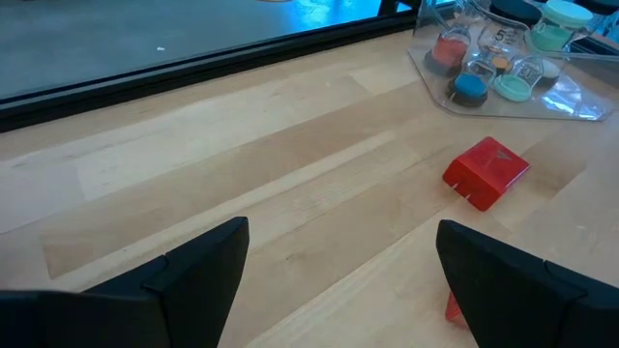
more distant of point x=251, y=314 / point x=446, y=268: Point x=251, y=314.
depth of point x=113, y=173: 23.7 cm.
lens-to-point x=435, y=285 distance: 21.6 cm.
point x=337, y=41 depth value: 39.8 cm.
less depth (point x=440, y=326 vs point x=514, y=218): Point x=440, y=326.
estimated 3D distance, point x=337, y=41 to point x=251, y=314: 33.9 cm.
